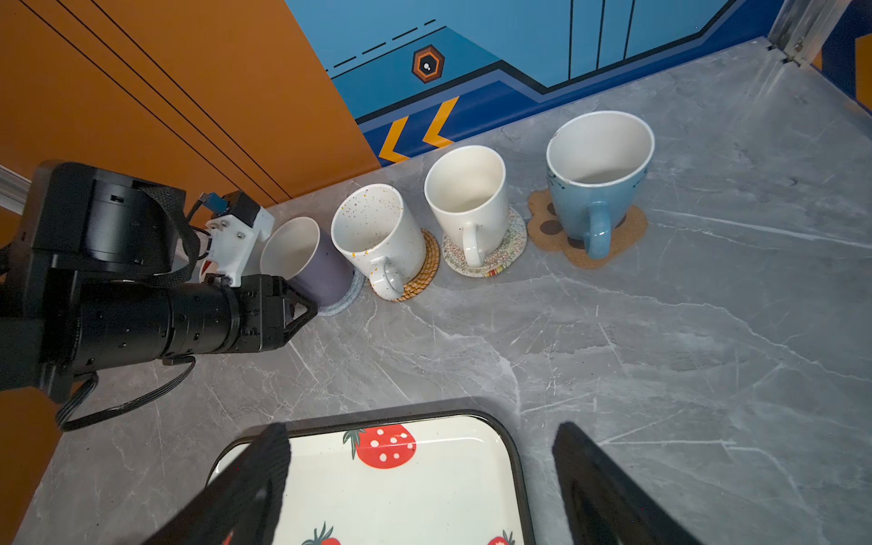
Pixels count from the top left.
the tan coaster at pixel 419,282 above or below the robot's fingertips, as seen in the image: above
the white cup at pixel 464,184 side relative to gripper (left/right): right
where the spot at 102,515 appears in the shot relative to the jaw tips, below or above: below
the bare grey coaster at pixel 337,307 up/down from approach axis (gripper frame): down 14.9 cm
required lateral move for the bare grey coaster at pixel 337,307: left
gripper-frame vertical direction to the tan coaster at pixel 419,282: down
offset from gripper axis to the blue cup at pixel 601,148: right 17.3 cm / up 4.8 cm
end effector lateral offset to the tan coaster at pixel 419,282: left 0.4 cm
